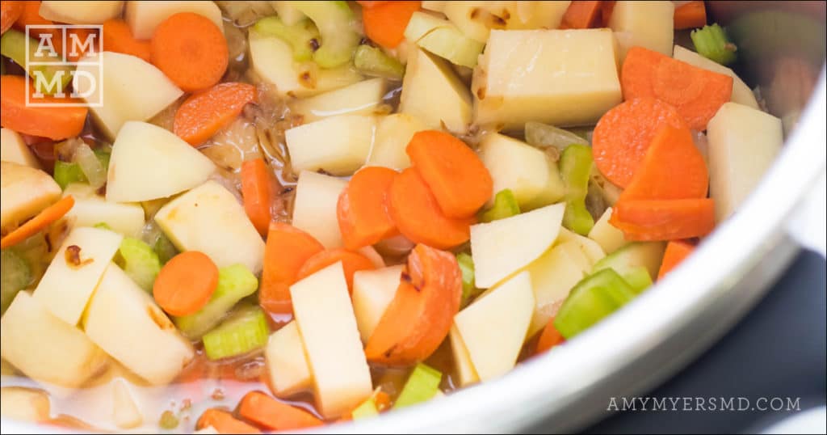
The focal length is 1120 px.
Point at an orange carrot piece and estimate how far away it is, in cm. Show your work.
Position in the image: (418, 309)
Edges: (388, 364), (449, 253)
Size in pixels = sqrt((449 - 388)**2 + (364 - 253)**2) = 127 px
Physical size ~ 3.4 cm
Depth = focal length * physical size / size in pixels = 1120 * 3.4 / 127 = 30.0 cm
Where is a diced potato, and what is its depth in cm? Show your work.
Position in the image: (332, 341)
Edges: (316, 272), (346, 411)
Size in pixels = sqrt((346 - 316)**2 + (411 - 272)**2) = 142 px
Physical size ~ 3.8 cm
Depth = focal length * physical size / size in pixels = 1120 * 3.8 / 142 = 30.0 cm
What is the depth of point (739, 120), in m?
0.311
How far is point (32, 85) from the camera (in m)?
0.343
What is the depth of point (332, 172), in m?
0.343
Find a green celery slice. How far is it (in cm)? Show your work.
Position in the image: (219, 301)
Edges: (184, 335), (249, 271)
Size in pixels = sqrt((249 - 184)**2 + (335 - 271)**2) = 91 px
Physical size ~ 2.6 cm
Depth = focal length * physical size / size in pixels = 1120 * 2.6 / 91 = 32.0 cm
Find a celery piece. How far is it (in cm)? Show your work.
Position in the image: (577, 187)
Edges: (575, 145), (579, 234)
Size in pixels = sqrt((579 - 575)**2 + (234 - 145)**2) = 89 px
Physical size ~ 2.6 cm
Depth = focal length * physical size / size in pixels = 1120 * 2.6 / 89 = 32.7 cm
